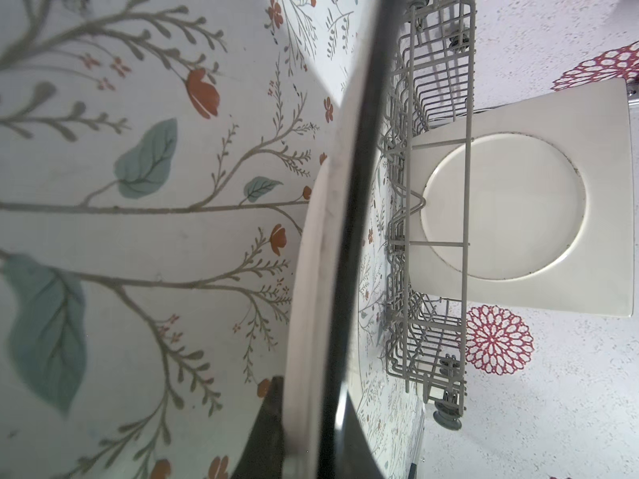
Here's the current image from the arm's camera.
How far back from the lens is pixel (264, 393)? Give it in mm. 143 millimeters.
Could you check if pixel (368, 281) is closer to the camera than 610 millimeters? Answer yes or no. Yes.
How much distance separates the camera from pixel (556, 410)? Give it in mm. 683 millimeters.
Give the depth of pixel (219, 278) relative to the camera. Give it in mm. 114 millimeters.
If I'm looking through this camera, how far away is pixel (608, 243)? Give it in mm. 266 millimeters.
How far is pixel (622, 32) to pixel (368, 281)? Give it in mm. 559 millimeters.
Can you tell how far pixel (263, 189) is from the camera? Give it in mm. 138 millimeters.
